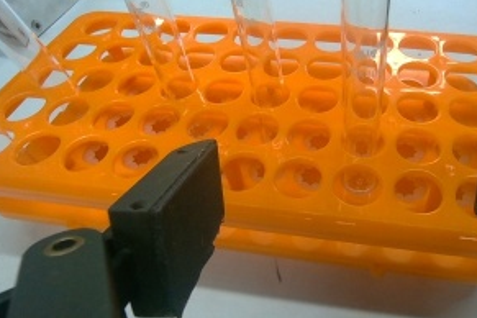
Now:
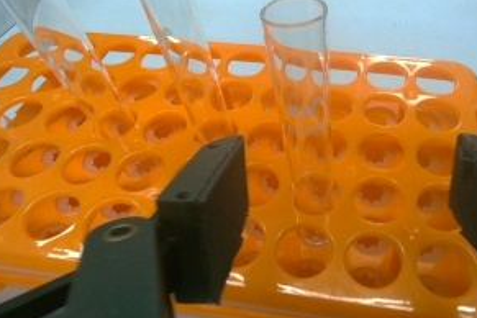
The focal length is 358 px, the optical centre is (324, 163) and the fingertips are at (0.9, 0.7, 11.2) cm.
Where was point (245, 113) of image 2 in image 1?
[295, 78]
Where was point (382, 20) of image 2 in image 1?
[403, 8]
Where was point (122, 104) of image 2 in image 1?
[188, 71]
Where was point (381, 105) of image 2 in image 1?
[413, 74]
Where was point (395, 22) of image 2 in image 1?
[416, 10]
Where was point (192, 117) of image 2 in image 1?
[251, 82]
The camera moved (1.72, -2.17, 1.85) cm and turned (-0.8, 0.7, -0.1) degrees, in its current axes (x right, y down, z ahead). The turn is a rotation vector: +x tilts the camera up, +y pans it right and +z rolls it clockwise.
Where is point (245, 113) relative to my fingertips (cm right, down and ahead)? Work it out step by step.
Match in image 1: (295, 78)
Lens distortion: small
With the camera's turn undone = (295, 78) rotated by (0.8, -0.7, 0.1) degrees = (291, 73)
Parallax in x = 291 - 245 = 46 px
Pixels from centre = 291 - 324 = -33 px
Depth = (focal length × move right - pixels from centre × move ahead) / parallax = (358 × 1.72 - (-33) × 1.85) / 46 = (615.76 - (-61.05)) / 46 = 676.81 / 46 = 14.7 cm
Right of the camera = (x - centre x) × depth / focal length = (245 - 324) × 14.7 / 358 = -3.2 cm
Down from the camera = (y - centre y) × depth / focal length = (113 - 163) × 14.7 / 358 = -2.1 cm
Offset = (right, down, depth) - fingertips = (-3.2, -2.1, 14.7) - (0.9, 0.7, 11.2) = (-4.1, -2.8, 3.5) cm
Between the fingers? no
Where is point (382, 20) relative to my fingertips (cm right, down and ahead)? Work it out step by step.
Match in image 1: (403, 8)
Lens distortion: small
With the camera's turn undone = (403, 8) rotated by (0.8, -0.7, 0.1) degrees = (399, 3)
Parallax in x = 399 - 382 = 17 px
Pixels from centre = 399 - 324 = 75 px
Depth = (focal length × move right - pixels from centre × move ahead) / parallax = (358 × 1.72 - 75 × 1.85) / 17 = (615.76 - 138.75) / 17 = 477.01 / 17 = 28.1 cm
Right of the camera = (x - centre x) × depth / focal length = (382 - 324) × 28.1 / 358 = 4.6 cm
Down from the camera = (y - centre y) × depth / focal length = (20 - 163) × 28.1 / 358 = -11.2 cm
Offset = (right, down, depth) - fingertips = (4.6, -11.2, 28.1) - (0.9, 0.7, 11.2) = (3.7, -11.9, 16.9) cm
Between the fingers? no
